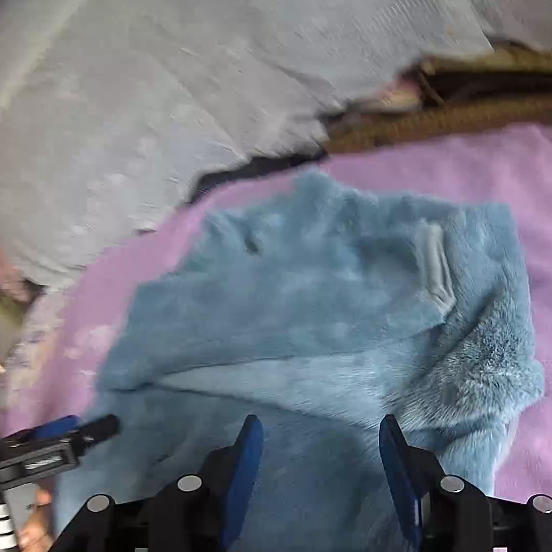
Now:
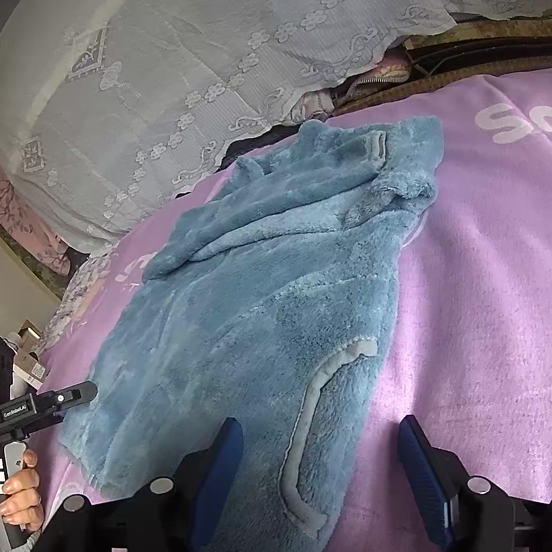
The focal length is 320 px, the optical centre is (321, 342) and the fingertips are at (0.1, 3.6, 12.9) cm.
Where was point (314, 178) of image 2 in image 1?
[334, 305]
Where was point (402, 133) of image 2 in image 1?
[470, 235]
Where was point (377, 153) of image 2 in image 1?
[440, 280]
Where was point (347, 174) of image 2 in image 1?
[396, 321]
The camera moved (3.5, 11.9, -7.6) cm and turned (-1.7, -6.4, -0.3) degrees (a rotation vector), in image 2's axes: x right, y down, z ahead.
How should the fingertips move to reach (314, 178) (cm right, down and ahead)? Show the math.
Same point in image 1: (334, 305)
Lens distortion: too large to triangulate
Depth ≈ 25.7 cm
Right of the camera ≈ -0.6 cm
Down from the camera ≈ -14.5 cm
Offset = (right, down, depth) − fingertips = (-0.6, -14.5, 25.7) − (0.1, 3.6, 12.9) = (-0.7, -18.1, 12.8) cm
Between the fingers? no
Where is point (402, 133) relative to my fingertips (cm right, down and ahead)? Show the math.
Same point in image 1: (470, 235)
Lens distortion: significant, but it mostly cancels in the depth
With the camera's turn undone = (470, 235) rotated by (1.7, 6.4, 0.3) degrees = (519, 218)
Parallax in x = 519 − 402 = 117 px
Pixels from centre = 519 − 321 = 198 px
Depth = (focal length × move right − pixels from centre × move ahead) ÷ parallax = (320 × 3.5 − 198 × (-7.6)) ÷ 117 = (1120 − (-1504.8)) ÷ 117 = 2624.8 ÷ 117 = 22.4 cm
Right of the camera ≈ 7.0 cm
Down from the camera ≈ -17.9 cm
Offset = (right, down, depth) − fingertips = (7.0, -17.9, 22.4) − (0.1, 3.6, 12.9) = (6.9, -21.5, 9.5) cm
Between the fingers? no
